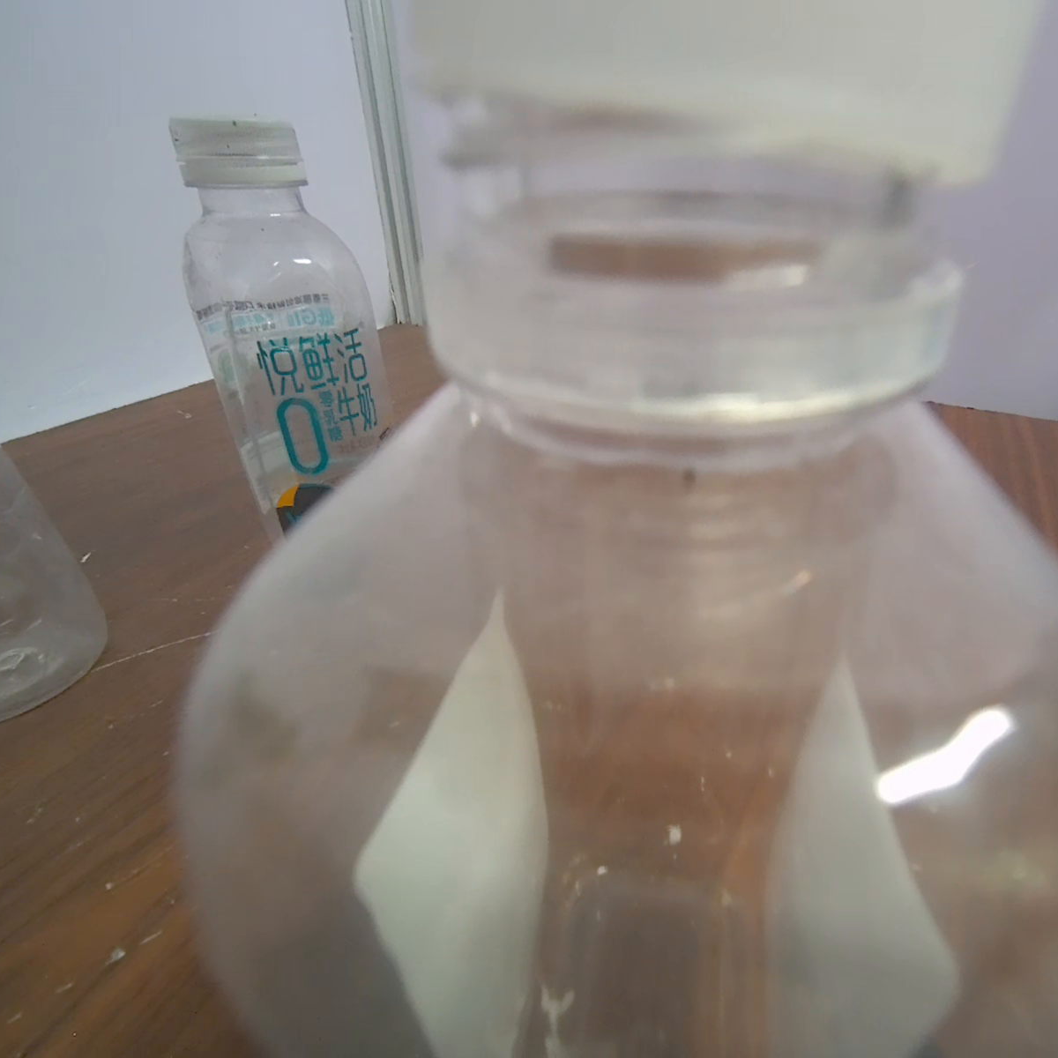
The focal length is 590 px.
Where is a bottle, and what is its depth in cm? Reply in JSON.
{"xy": [280, 302], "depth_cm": 22.0}
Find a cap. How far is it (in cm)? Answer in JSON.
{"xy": [234, 152], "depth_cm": 19.8}
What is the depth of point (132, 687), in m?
0.222
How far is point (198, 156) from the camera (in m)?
0.197
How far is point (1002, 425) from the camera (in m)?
0.449
